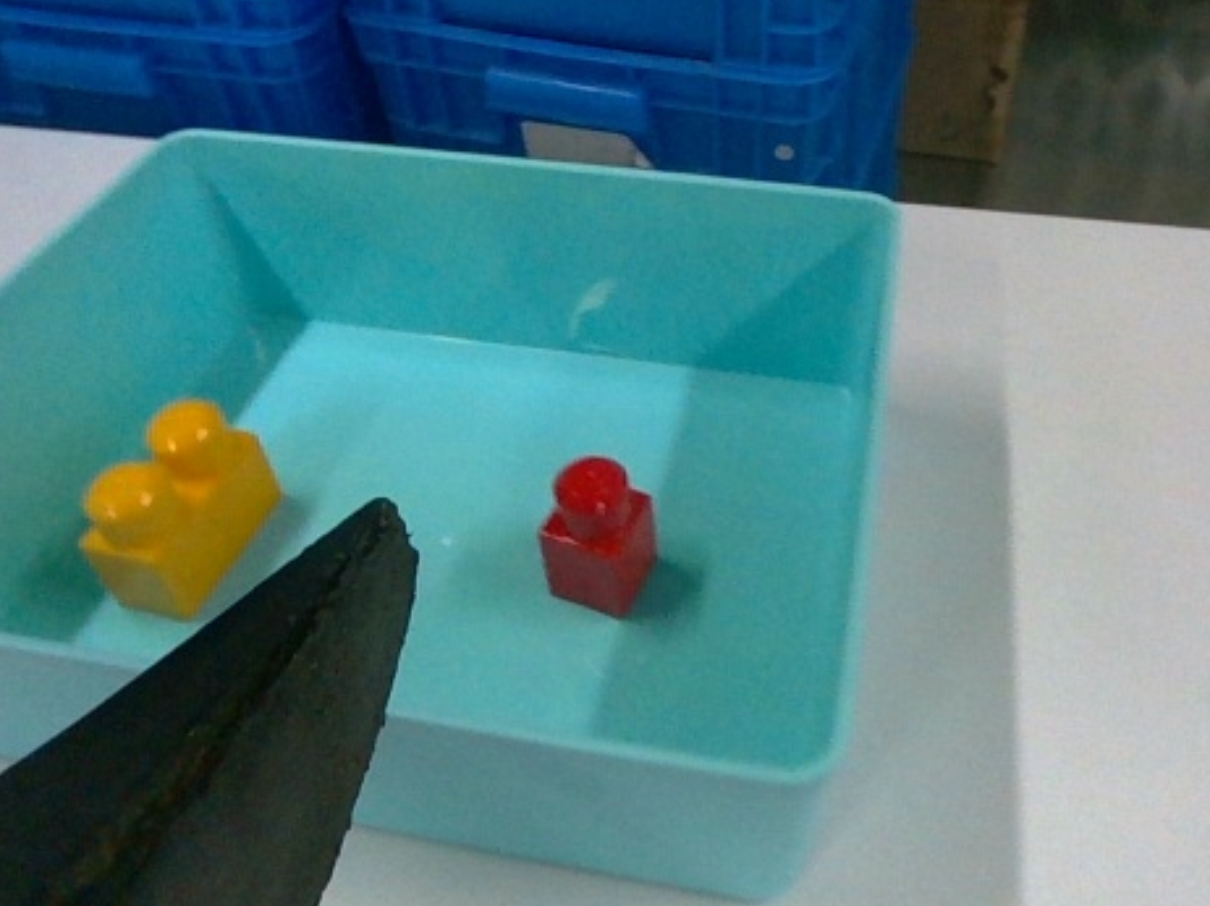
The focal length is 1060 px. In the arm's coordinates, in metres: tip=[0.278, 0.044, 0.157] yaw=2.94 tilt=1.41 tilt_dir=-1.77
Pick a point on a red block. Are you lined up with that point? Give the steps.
Red block: pixel (595, 538)
Where the gripper would land if it went straight down: below the image
Error right in the image ≈ -0.060 m
Error up in the image ≈ 0.167 m
Image right, in the arm's axes = (cos(yaw), sin(yaw)) = (cos(2.94), sin(2.94)) = (-0.980, 0.200)
Image up, in the arm's axes = (-sin(yaw), cos(yaw)) = (-0.200, -0.980)
Move = error right × image right + error up × image up = -0.060 × (-0.980, 0.200) + 0.167 × (-0.200, -0.980) = (0.025, -0.176) m
Target = tip + move = (0.278, 0.044) + (0.025, -0.176) = (0.303, -0.132) m
Length of the move = √(0.025² + (-0.176)²) = 0.178 m
Lined up (within 0.02 m)? 0.178 ≥ 0.02, so no
